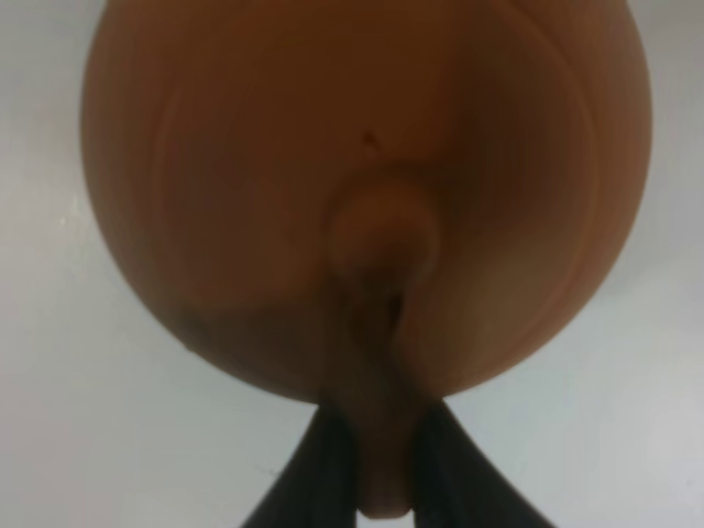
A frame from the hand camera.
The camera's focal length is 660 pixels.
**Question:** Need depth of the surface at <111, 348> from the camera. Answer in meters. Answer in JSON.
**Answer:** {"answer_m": 0.170}

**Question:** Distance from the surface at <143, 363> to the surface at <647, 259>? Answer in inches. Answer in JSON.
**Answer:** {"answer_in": 5.3}

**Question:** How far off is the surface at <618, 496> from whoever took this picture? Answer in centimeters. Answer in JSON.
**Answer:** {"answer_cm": 20.1}

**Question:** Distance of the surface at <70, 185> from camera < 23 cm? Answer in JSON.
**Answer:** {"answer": true}

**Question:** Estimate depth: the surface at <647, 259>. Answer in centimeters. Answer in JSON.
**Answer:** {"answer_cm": 17.5}

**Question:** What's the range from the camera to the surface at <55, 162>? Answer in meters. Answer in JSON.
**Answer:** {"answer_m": 0.154}

